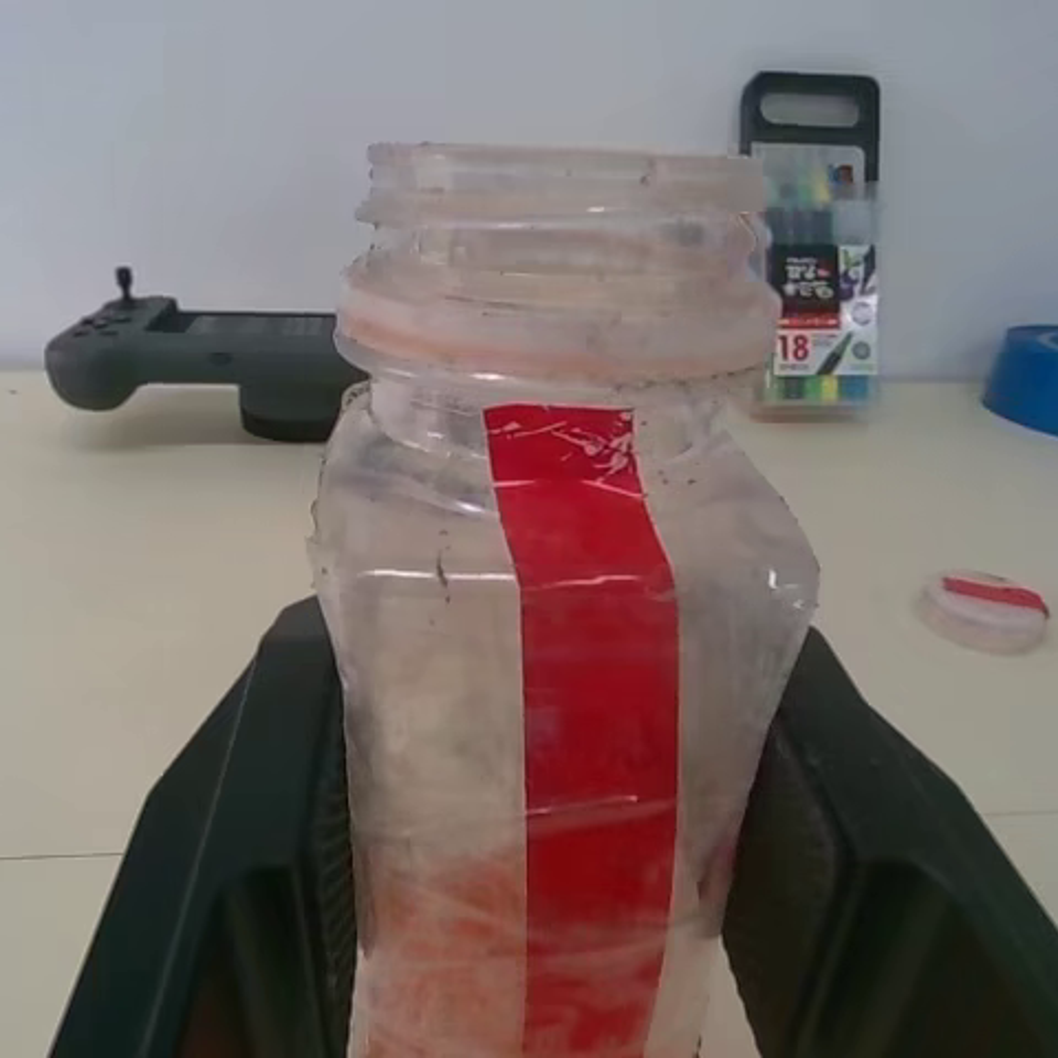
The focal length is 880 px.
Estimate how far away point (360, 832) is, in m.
0.072
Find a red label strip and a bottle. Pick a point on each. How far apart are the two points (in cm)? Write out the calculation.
Red label strip: pixel (600, 618), depth ≈ 6.1 cm
Bottle: pixel (565, 578), depth ≈ 6.2 cm
Difference in the image plane ≈ 0.4 cm
Depth difference = 6.2 - 6.1 = 0.1 cm
Total distance = √(difference in the image plane² + depth difference²) = √(0.4² + 0.1²) = 0.4 cm
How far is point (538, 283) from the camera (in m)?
0.062
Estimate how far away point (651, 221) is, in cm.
6.5
